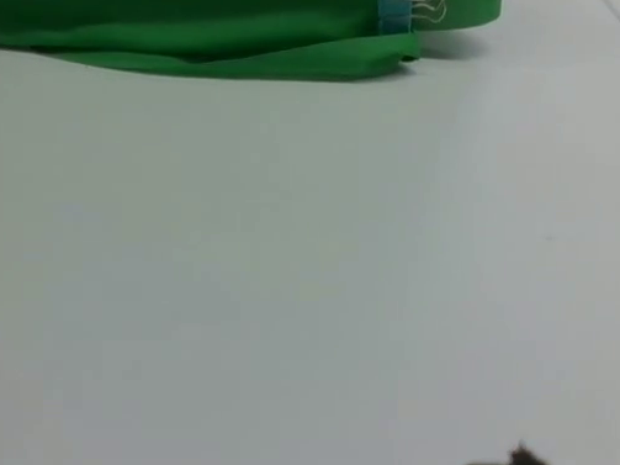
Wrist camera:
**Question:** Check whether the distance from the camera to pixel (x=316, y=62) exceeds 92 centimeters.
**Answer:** No.

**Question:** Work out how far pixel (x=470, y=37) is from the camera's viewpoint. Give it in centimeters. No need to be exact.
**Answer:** Approx. 75 centimeters.

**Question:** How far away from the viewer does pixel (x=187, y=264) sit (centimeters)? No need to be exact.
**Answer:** Approx. 47 centimeters.

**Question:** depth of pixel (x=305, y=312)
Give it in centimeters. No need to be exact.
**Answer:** Approx. 45 centimeters.

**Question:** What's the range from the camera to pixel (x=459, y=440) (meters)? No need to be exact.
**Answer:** Approx. 0.40 meters.

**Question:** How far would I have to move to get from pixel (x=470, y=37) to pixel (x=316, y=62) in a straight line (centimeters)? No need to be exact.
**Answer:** Approx. 13 centimeters.

